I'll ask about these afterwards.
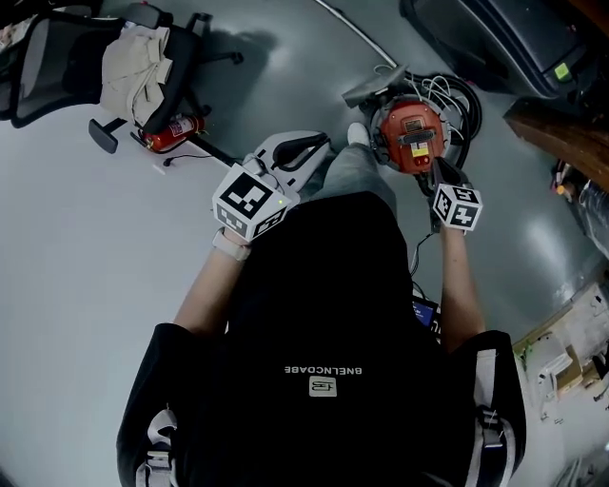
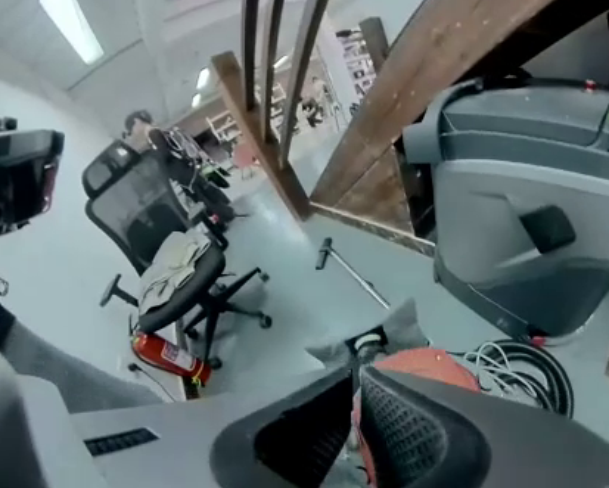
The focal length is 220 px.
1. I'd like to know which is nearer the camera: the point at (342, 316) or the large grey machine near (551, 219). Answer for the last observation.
large grey machine near (551, 219)
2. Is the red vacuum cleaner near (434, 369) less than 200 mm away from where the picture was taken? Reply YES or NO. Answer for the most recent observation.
NO.
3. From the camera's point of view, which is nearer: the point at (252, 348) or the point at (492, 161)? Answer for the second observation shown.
point at (492, 161)
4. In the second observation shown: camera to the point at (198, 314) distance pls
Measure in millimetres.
1373
